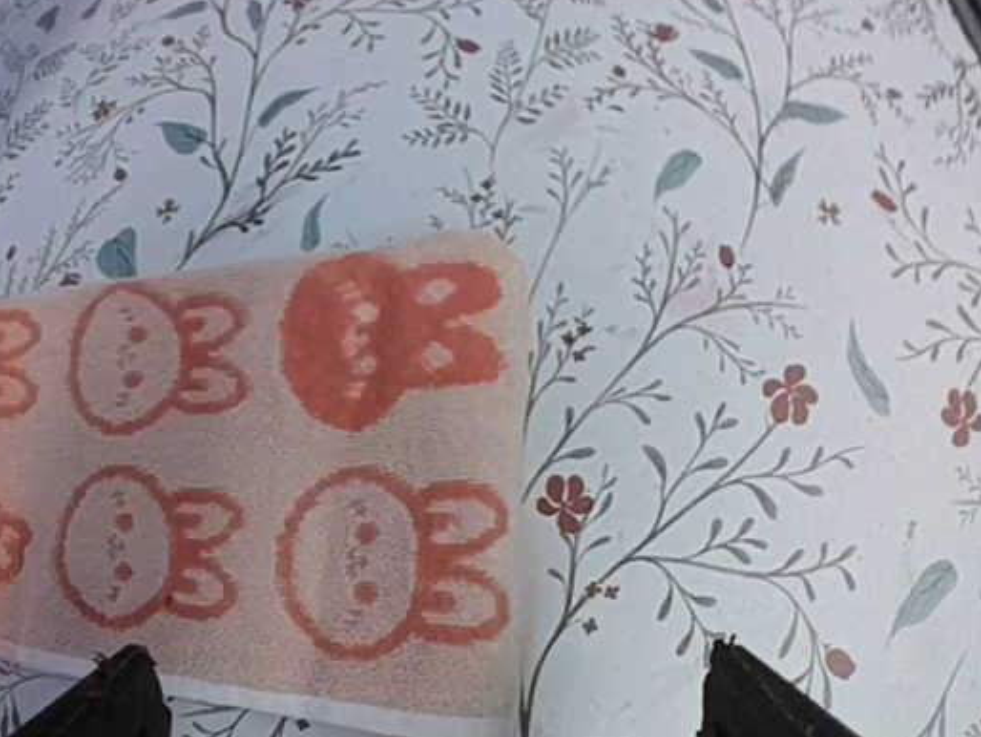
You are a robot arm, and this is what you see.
Does moving the peach-orange towel near (243, 470) to the image centre require increasing its x-coordinate?
yes

If this photo were mirrored left to right, would the part of the peach-orange towel near (243, 470) end up on the right half?
yes

